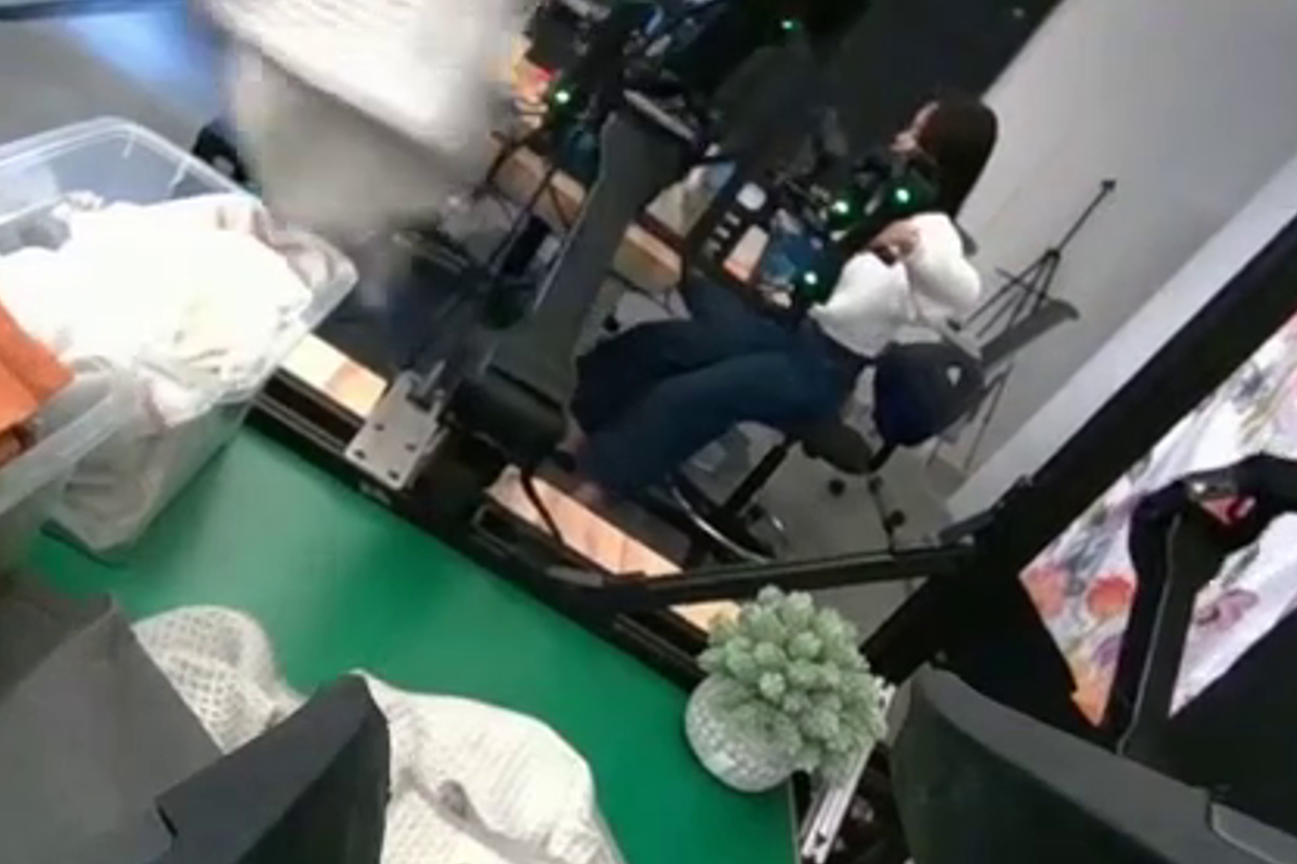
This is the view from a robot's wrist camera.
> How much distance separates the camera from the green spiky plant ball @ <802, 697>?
about 0.830 m
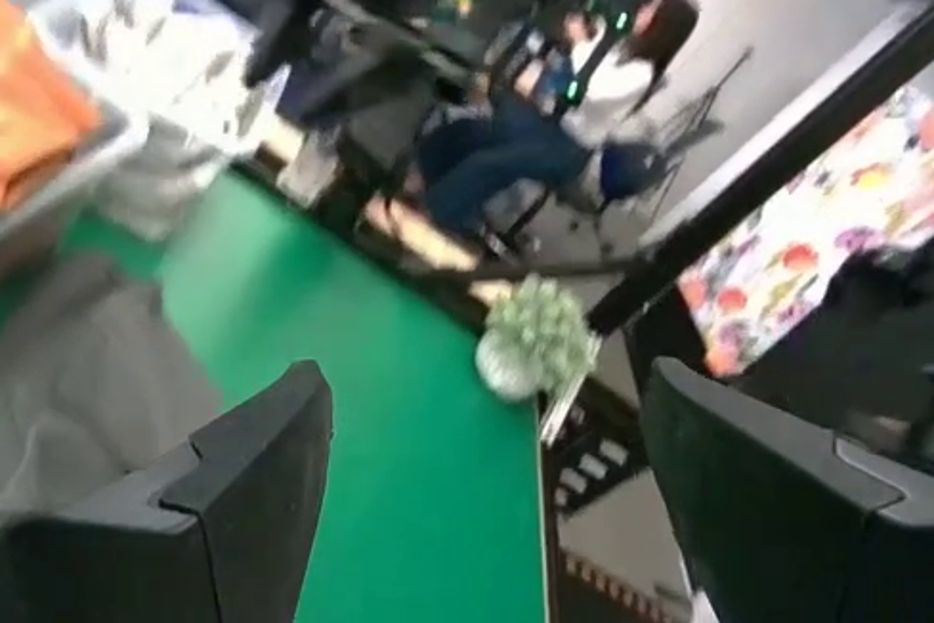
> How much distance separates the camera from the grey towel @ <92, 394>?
about 0.453 m
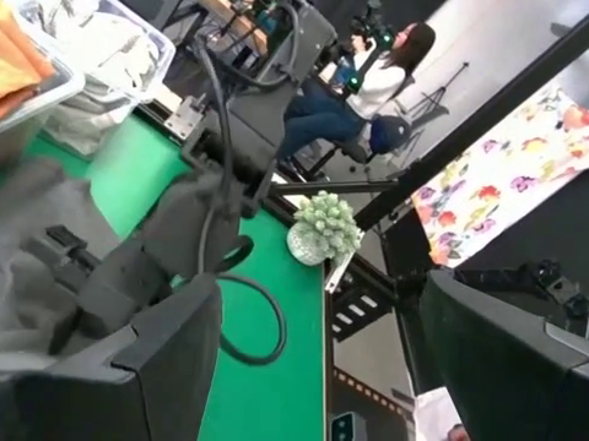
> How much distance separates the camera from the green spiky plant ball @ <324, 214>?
about 0.863 m
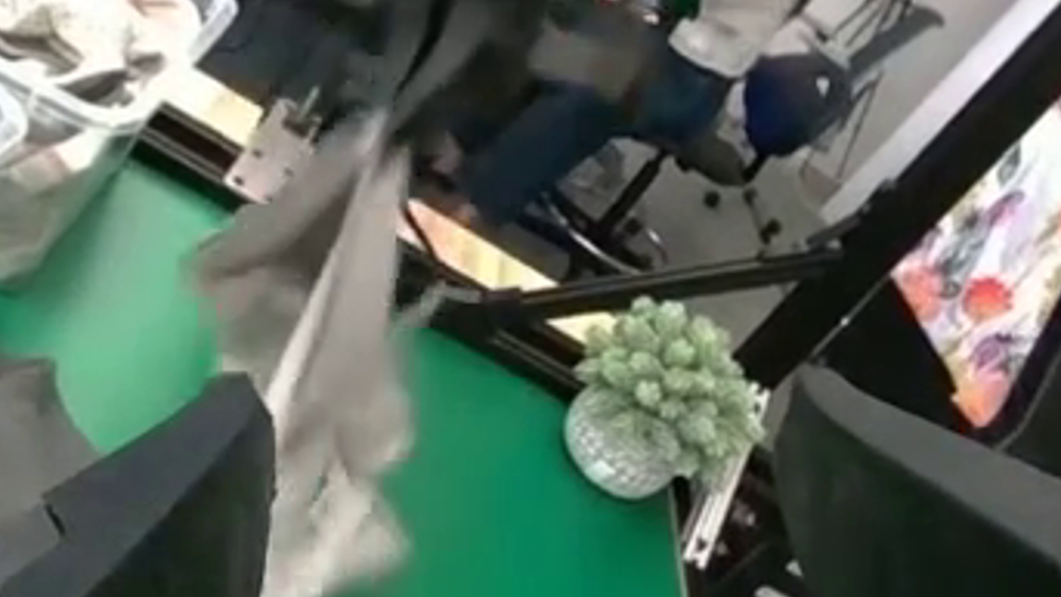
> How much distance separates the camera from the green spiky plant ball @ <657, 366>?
about 0.832 m
